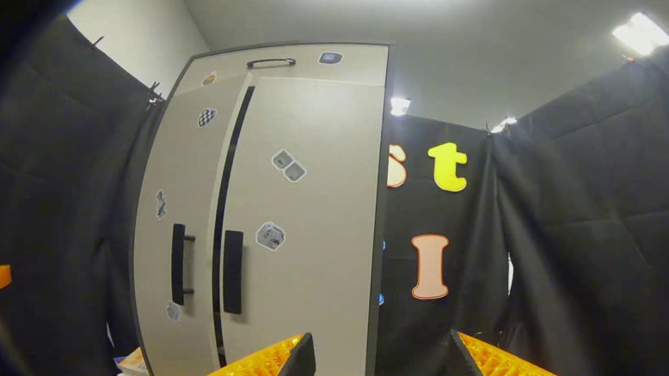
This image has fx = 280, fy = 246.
Operator: Need depth of pixel (x=394, y=152) from the camera.
Options: 2043 millimetres | 1149 millimetres
Robot: 1149 millimetres
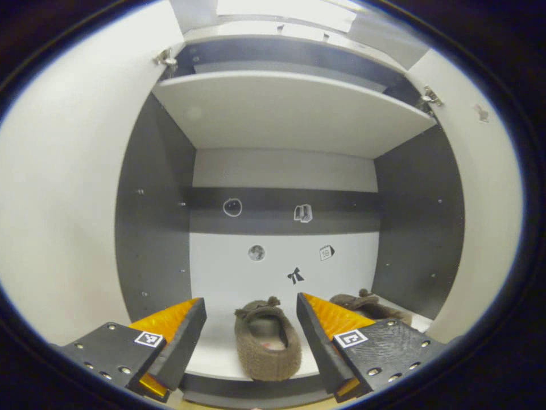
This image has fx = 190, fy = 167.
Operator: Need depth of pixel (x=172, y=211) from the camera.
Options: 84 millimetres | 571 millimetres | 301 millimetres | 159 millimetres
Robot: 301 millimetres
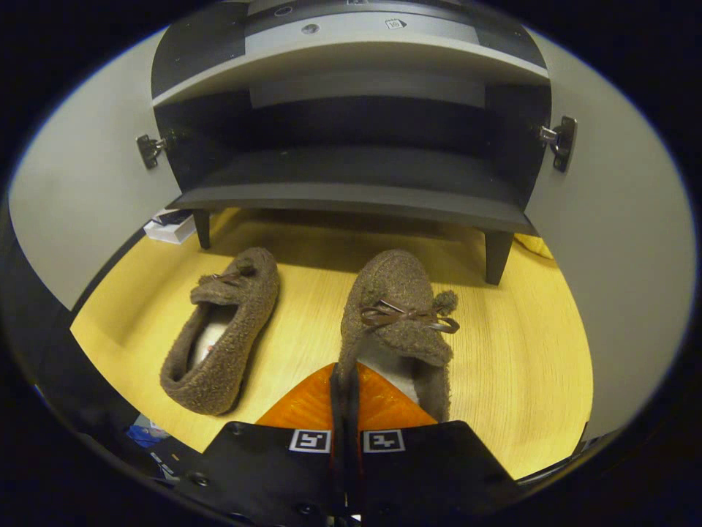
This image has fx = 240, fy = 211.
Operator: Need depth of pixel (x=499, y=260) from the camera.
Options: 408 millimetres | 653 millimetres | 255 millimetres | 1045 millimetres
Robot: 255 millimetres
